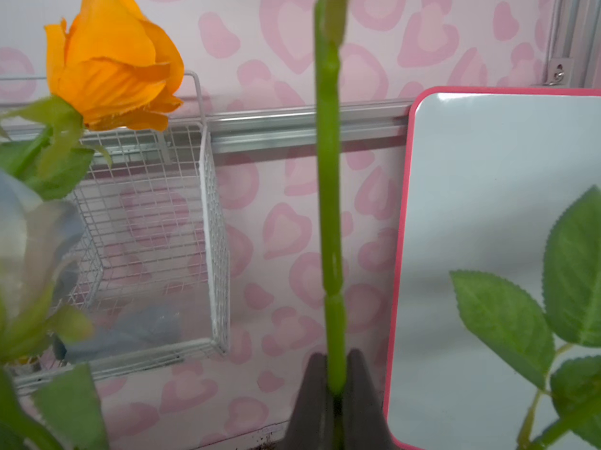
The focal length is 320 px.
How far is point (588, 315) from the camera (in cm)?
12.6
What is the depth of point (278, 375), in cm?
42.7
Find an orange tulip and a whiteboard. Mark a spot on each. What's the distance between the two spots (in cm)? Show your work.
Orange tulip: at (114, 62), depth ≈ 15.1 cm
Whiteboard: at (507, 152), depth ≈ 28.9 cm
Gap in the image plane ≈ 26.2 cm
Depth gap = 28.9 - 15.1 = 13.8 cm
Distance = √(gap in the image plane² + depth gap²) = √(26.2² + 13.8²) = 29.6 cm
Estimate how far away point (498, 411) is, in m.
0.312
